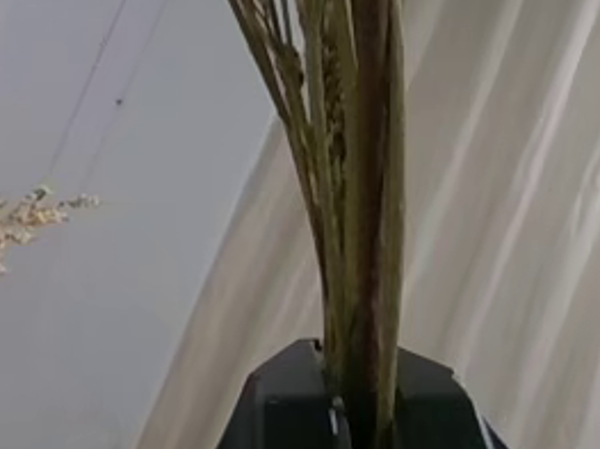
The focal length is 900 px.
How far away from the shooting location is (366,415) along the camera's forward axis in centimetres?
7.7

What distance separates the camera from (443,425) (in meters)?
0.07

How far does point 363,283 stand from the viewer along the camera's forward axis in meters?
0.08

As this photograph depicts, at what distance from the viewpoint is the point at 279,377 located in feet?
0.26

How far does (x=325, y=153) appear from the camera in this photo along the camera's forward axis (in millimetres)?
77

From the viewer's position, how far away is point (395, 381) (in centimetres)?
7.9
